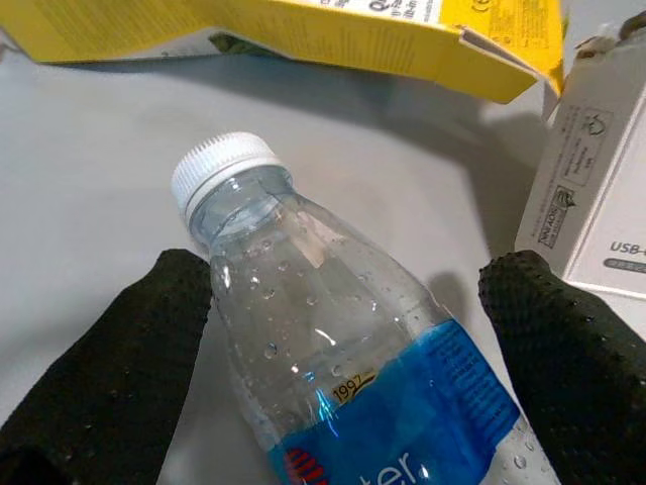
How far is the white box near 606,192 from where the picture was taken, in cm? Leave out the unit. 9.7
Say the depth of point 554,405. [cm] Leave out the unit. 7.2
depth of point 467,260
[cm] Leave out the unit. 13.7
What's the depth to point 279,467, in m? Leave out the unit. 0.083
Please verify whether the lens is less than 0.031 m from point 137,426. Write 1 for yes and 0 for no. 0
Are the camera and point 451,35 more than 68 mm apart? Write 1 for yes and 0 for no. 1
